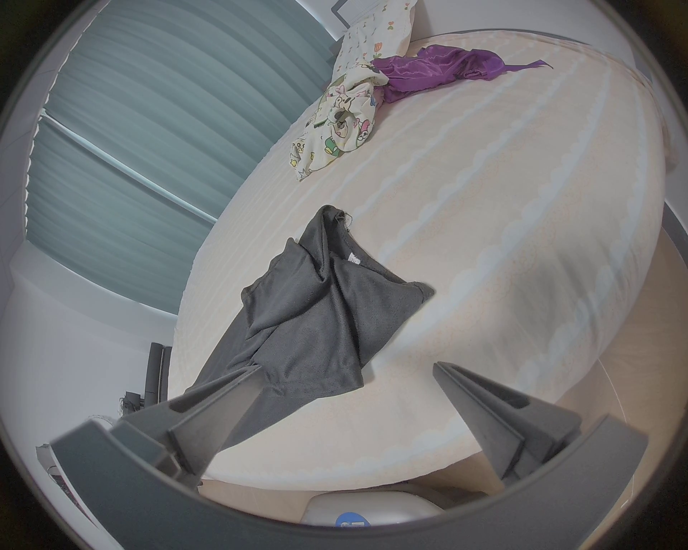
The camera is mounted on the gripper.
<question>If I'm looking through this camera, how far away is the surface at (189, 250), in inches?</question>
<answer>Looks like 60.4 inches.</answer>
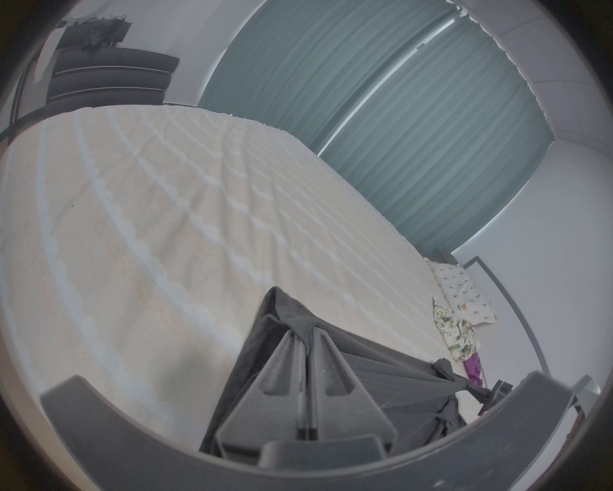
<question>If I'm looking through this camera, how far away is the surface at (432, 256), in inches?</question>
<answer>Looks like 65.5 inches.</answer>
